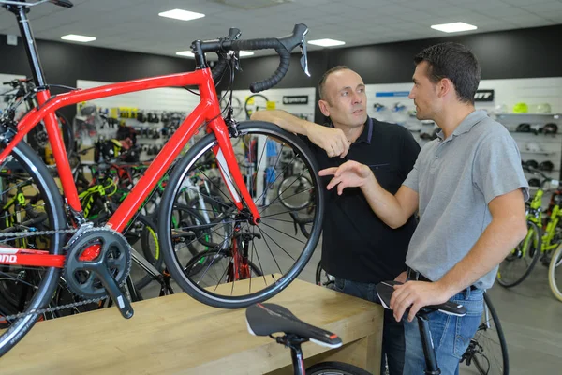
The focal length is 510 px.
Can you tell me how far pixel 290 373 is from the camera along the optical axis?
7.47 ft

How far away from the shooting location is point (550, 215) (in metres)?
6.38

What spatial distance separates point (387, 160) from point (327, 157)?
274 millimetres

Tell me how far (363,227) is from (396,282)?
493mm

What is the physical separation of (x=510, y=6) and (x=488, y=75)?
2143mm

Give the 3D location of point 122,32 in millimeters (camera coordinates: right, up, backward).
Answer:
(-3258, 3181, -10539)

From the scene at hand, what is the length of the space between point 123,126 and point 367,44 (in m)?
6.02

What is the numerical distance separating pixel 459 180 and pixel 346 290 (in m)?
0.92

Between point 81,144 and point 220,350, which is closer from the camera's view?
point 220,350

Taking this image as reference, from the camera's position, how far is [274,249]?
6250 mm

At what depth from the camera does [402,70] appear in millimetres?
10594

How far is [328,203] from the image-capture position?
2357 mm

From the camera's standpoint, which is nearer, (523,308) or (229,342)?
(229,342)

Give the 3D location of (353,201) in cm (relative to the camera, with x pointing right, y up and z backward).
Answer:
(32, -6, -229)

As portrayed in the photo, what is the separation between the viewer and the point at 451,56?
1759mm

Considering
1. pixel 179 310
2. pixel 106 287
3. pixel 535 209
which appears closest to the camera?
pixel 106 287

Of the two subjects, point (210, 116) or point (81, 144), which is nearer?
point (210, 116)

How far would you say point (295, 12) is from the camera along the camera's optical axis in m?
8.08

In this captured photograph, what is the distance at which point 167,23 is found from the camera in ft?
30.9

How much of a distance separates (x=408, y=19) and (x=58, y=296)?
24.2ft

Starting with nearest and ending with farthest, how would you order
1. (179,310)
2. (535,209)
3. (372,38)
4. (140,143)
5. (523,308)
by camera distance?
(179,310), (523,308), (535,209), (372,38), (140,143)

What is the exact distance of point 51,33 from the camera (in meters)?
11.0

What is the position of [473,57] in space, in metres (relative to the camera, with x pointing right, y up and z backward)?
(0.67, 0.45, -1.79)
